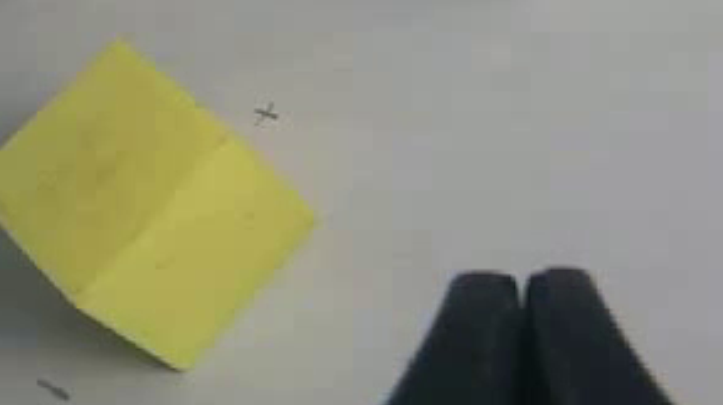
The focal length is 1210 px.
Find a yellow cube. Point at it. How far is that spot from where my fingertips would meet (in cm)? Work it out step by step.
Where the fingertips would meet: pixel (521, 367), depth ≈ 12.0 cm
Yellow cube: pixel (141, 206), depth ≈ 32.3 cm
Forward = object depth − fingertip depth = 32.3 − 12.0 = 20.3 cm
Right of the fingertips ≈ -9.8 cm
Down from the fingertips ≈ 1.4 cm
Distance = √(forward² + right² + down²) = √(20.3² + (-9.8)² + 1.4²) = 22.6 cm
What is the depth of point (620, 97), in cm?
37.5
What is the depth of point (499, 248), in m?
0.359
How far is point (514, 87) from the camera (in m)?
0.388
